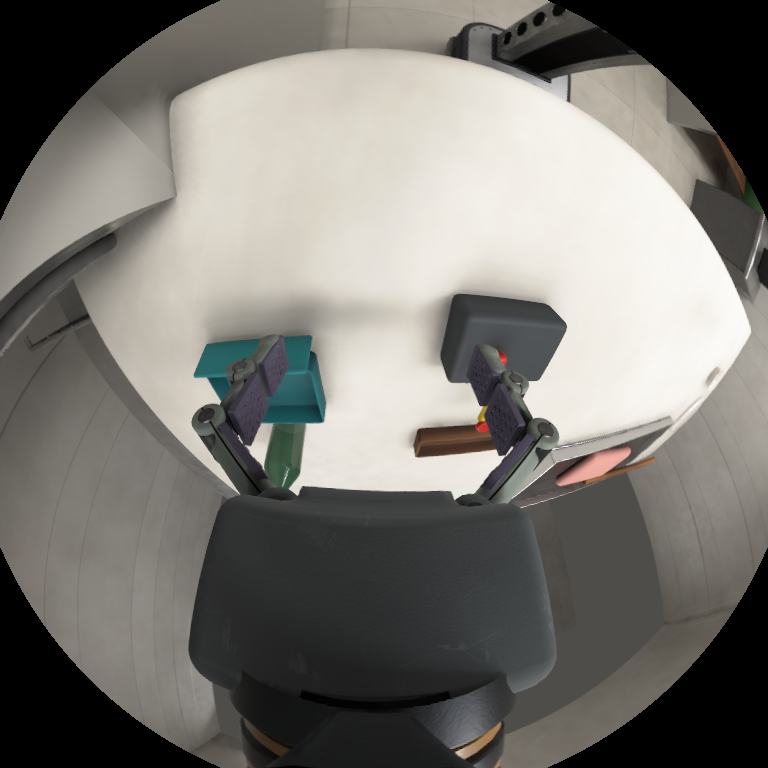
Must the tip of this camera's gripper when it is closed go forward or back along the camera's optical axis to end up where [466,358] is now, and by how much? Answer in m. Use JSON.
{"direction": "forward", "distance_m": 0.101}

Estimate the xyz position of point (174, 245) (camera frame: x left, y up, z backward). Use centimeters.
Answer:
(21.2, 14.0, -16.3)

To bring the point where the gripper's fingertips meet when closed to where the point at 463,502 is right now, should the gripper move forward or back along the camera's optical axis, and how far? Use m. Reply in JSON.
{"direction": "back", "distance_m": 0.076}

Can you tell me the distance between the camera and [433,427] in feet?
1.366

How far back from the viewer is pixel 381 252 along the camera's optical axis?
8.10 inches

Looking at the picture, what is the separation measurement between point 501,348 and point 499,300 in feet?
0.166

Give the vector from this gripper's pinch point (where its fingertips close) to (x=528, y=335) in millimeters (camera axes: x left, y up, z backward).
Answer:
(-148, 32, -82)

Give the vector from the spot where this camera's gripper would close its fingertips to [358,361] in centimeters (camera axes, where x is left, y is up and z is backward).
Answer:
(2.8, 1.0, -16.2)

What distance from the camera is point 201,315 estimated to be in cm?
22.9

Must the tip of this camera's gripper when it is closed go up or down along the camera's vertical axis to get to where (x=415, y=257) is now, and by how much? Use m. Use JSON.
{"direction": "up", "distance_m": 0.100}

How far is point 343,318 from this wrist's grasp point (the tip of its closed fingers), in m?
0.133

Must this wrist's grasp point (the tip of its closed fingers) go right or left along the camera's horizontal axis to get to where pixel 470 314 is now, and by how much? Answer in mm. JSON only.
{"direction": "right", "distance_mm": 79}

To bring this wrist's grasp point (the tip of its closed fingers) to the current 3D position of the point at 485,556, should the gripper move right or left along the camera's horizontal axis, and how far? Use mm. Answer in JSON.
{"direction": "right", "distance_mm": 23}

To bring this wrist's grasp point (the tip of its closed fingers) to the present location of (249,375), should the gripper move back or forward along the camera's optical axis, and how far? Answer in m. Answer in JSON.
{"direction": "back", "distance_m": 0.038}

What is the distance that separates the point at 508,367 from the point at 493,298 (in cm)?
7.7

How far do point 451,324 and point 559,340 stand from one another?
126 millimetres

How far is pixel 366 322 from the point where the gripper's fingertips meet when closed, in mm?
132

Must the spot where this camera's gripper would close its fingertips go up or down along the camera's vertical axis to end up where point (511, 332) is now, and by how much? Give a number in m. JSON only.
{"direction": "up", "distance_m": 0.033}

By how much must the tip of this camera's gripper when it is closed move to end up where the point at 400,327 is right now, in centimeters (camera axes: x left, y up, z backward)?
(-2.1, 4.5, -12.9)

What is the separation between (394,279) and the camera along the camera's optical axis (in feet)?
0.743
